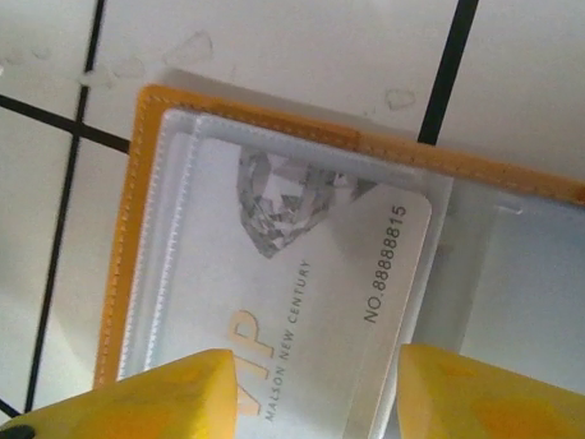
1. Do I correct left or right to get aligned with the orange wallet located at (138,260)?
Pretty sure it's left.
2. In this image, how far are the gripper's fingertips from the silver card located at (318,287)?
I'd put it at 1.9 cm.
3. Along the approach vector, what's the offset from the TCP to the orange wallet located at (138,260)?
Roughly 4.5 cm.
